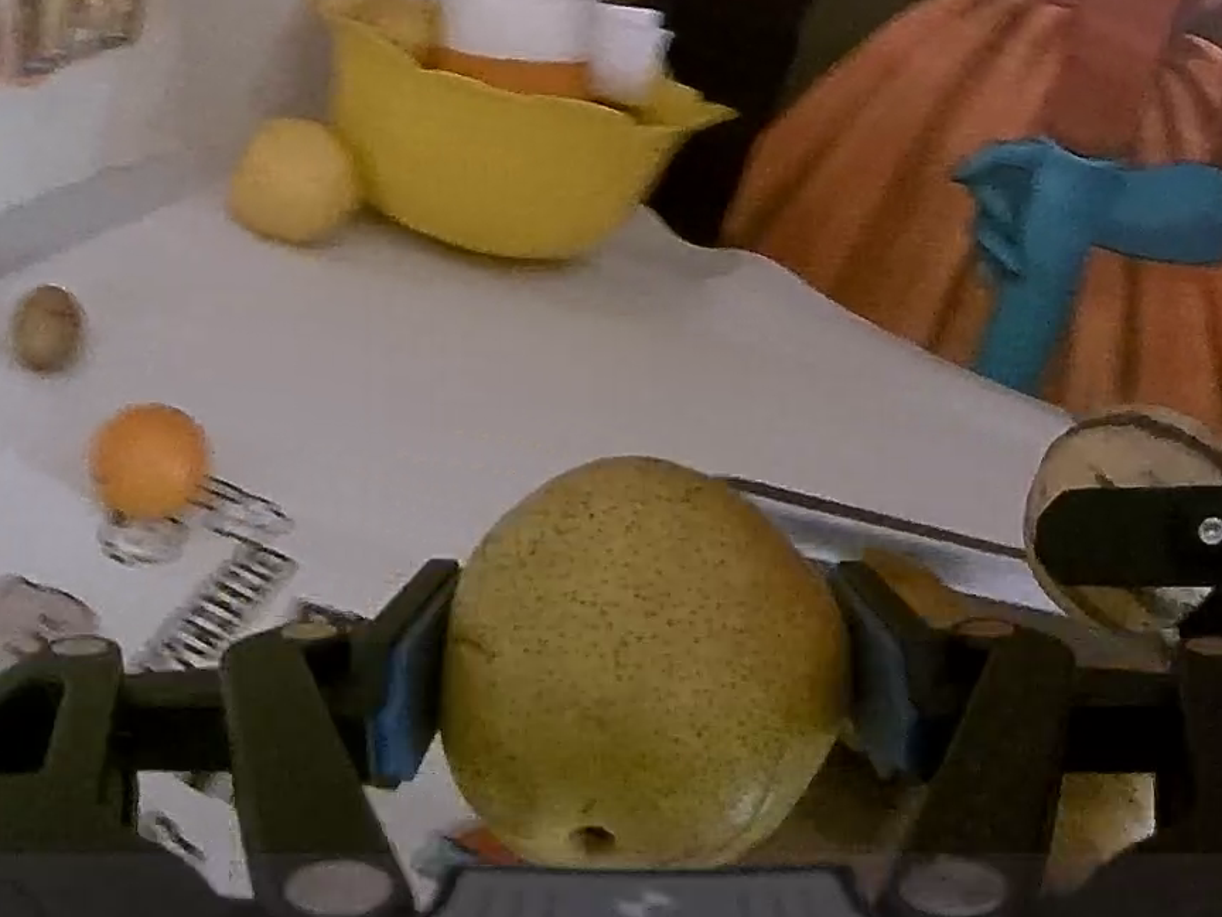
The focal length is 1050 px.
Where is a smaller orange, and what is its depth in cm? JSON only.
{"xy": [153, 456], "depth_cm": 26.9}
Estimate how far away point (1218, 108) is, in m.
0.756
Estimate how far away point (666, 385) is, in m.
0.471
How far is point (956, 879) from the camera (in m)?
0.059
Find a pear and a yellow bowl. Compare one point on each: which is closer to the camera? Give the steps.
Pear: at (648, 660), depth ~ 11.4 cm
Yellow bowl: at (483, 169), depth ~ 47.5 cm
Compare the depths: 11.4 < 47.5
Answer: pear
